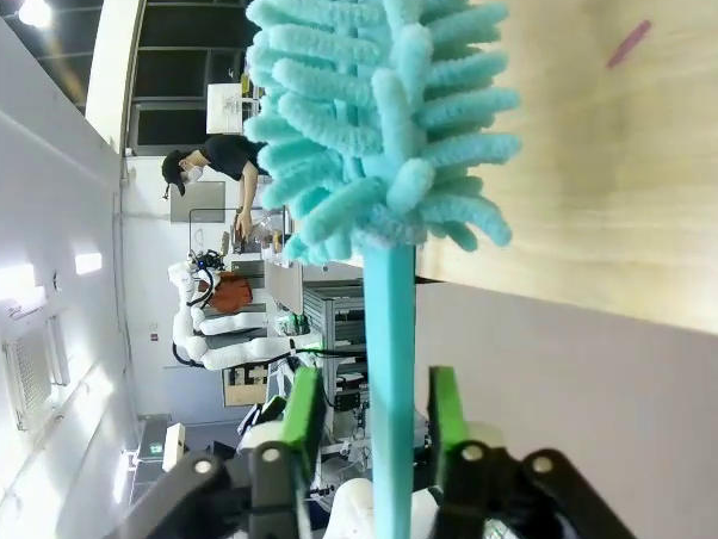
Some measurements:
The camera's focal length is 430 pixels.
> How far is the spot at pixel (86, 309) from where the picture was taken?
approx. 3.89 m
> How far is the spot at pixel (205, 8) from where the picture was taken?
approx. 5.07 m
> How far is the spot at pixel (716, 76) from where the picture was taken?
approx. 0.11 m
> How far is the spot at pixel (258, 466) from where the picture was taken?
approx. 0.09 m
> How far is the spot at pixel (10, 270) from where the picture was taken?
approx. 2.07 m
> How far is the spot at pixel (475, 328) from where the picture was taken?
approx. 0.82 m
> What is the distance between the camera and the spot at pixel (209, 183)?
approx. 5.97 m
